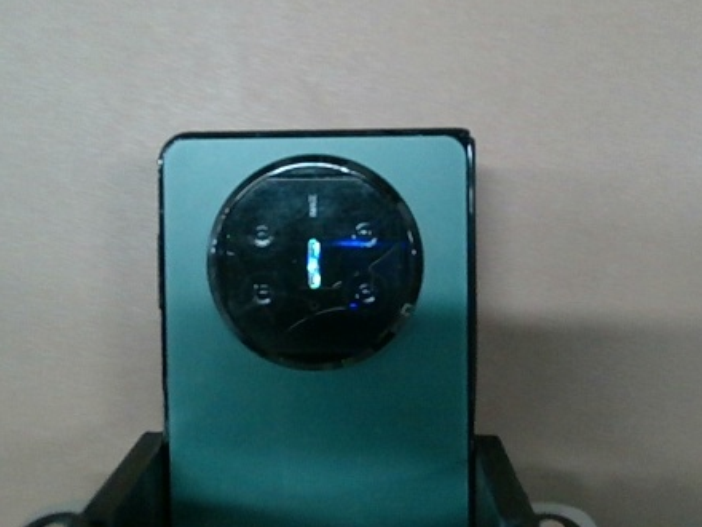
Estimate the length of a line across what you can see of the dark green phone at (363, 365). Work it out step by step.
Real size ~ 6.5 cm
Endpoints: (164, 367), (472, 364)
Size in the image = sqrt((472 - 164)**2 + (367 - 364)**2) = 308 px
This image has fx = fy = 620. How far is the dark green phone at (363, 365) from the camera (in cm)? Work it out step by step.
Depth = focal length * real size / size in the image = 620 * 6.5 / 308 = 13.1 cm
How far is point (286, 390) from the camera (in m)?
0.129
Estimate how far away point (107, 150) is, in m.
0.165
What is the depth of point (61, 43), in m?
0.165
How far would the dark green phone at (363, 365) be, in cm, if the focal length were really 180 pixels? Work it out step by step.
Depth = focal length * real size / size in the image = 180 * 6.5 / 308 = 3.8 cm
